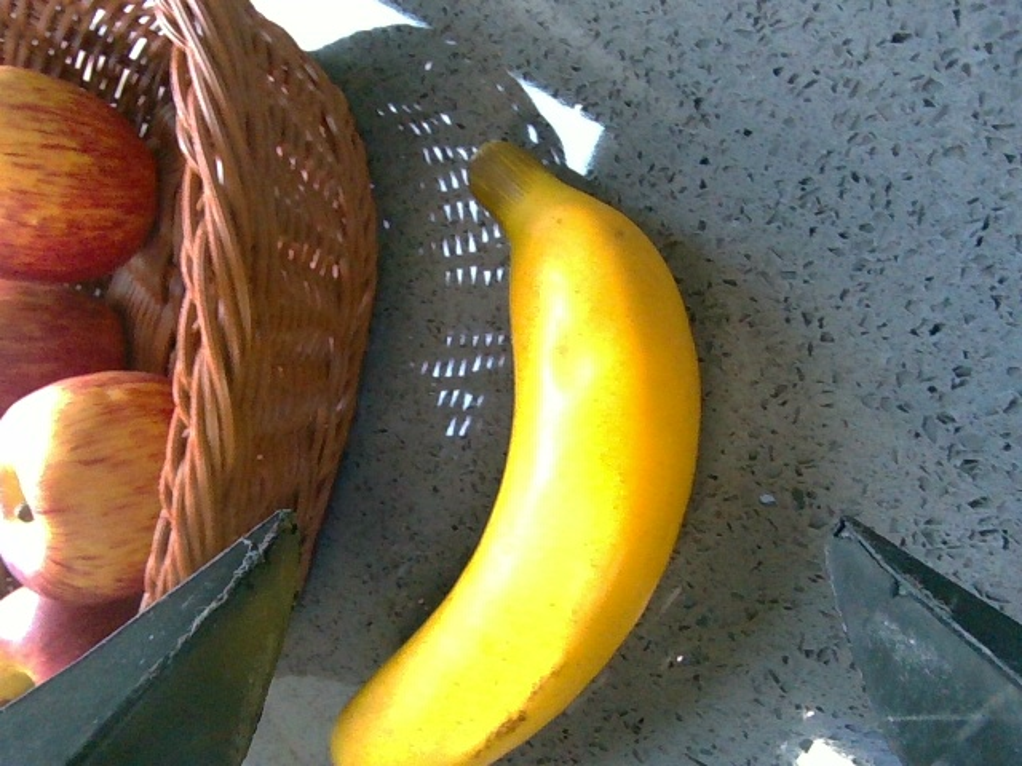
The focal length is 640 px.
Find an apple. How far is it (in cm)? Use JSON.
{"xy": [83, 442], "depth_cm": 17.4}
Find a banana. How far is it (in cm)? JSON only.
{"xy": [559, 581], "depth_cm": 12.7}
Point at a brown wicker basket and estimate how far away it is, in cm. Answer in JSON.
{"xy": [243, 299], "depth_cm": 13.2}
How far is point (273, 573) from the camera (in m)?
0.088
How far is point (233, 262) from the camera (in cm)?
12.9
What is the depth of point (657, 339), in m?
0.123
